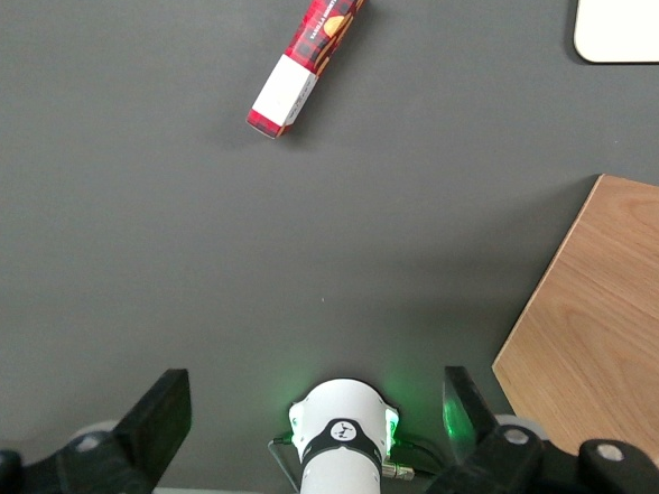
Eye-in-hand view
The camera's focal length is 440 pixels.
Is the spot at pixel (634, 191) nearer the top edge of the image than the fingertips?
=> yes
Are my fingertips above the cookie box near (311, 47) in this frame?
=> no
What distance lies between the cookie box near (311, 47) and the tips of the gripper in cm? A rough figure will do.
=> 42
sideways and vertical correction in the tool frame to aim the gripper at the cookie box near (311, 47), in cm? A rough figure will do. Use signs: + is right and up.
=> -3, 20
